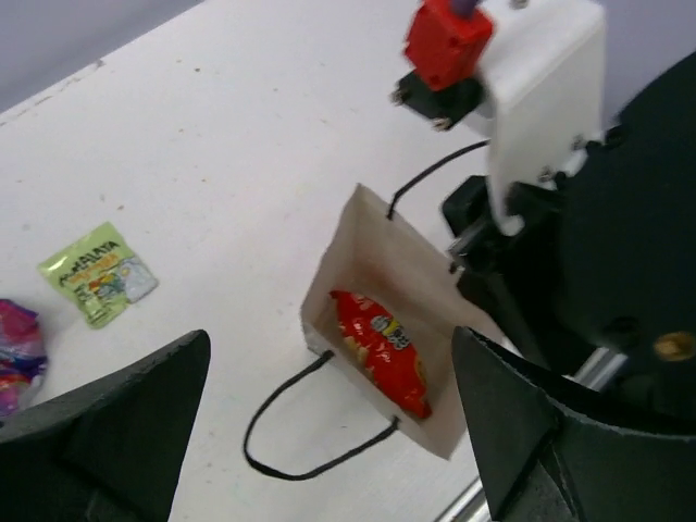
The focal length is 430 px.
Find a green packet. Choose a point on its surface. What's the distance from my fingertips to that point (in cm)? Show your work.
Where the fingertips would meet: pixel (331, 334), depth ≈ 14.8 cm
Green packet: pixel (98, 272), depth ≈ 47.3 cm
Forward = object depth - fingertip depth = 47.3 - 14.8 = 32.5 cm
Right of the fingertips ≈ -28.1 cm
Down from the fingertips ≈ -1.5 cm
Straight-line distance = √(forward² + right² + down²) = √(32.5² + (-28.1)² + (-1.5)²) = 43.0 cm
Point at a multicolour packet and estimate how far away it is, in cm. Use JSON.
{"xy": [23, 353], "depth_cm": 42.2}
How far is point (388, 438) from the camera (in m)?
0.45
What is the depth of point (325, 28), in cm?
60.0
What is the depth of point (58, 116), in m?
0.54
